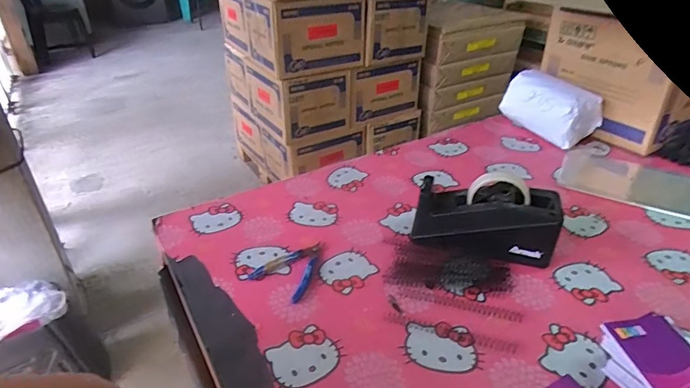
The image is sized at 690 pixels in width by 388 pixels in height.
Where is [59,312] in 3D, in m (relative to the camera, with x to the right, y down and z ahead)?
(-0.834, 0.345, 1.294)

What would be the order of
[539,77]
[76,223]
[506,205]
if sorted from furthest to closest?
[76,223]
[539,77]
[506,205]

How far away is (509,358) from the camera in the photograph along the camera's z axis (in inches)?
20.30

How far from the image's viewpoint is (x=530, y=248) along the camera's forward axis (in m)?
0.63

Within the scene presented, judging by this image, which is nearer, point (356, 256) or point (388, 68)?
point (356, 256)

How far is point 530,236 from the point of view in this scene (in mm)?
627

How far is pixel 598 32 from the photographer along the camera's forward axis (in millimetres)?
972

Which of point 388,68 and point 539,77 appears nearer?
point 539,77

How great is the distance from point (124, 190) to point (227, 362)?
2372mm

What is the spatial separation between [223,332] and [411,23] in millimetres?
1987

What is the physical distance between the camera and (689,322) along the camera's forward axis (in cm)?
57.3

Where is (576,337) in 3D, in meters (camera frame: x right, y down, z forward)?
(0.284, 0.176, 0.545)

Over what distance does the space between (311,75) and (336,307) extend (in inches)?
62.83

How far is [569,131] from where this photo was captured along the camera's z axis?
3.112 ft

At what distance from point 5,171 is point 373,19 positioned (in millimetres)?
1582

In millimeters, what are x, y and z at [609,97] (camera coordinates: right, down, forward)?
(587, -215, 984)

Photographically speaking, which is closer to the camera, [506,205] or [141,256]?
[506,205]

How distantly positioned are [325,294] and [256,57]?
1.76 m

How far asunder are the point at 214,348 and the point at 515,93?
2.844 ft

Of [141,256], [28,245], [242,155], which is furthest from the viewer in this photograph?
[242,155]

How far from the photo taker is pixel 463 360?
0.51 metres

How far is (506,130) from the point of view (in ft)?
3.47

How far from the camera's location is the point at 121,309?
1824mm
